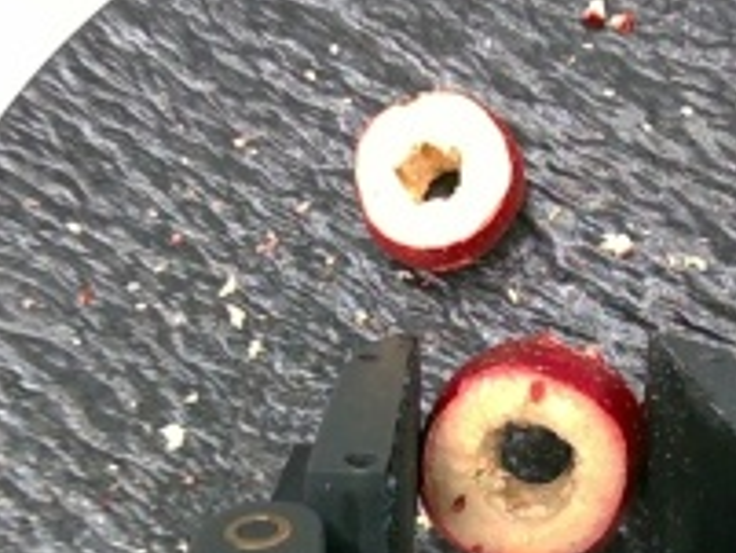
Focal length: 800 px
**Question:** Point to the black plate, then give the depth in mm. If something is missing from the image, reply "unknown".
**Answer:** x=56, y=349, 159 millimeters

**Question:** Estimate how far from the lens the spot at x=422, y=23 is. Tell me briefly.
**Answer:** Approximately 152 millimeters.

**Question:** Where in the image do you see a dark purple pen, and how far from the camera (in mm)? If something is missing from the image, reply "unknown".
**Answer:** unknown

